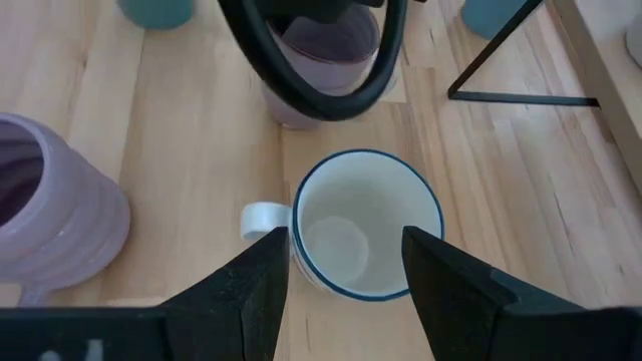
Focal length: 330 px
Which is closer, the white mug seen at (x=364, y=195) or the pale purple mug seen at (x=63, y=204), to the gripper fingertips? white mug
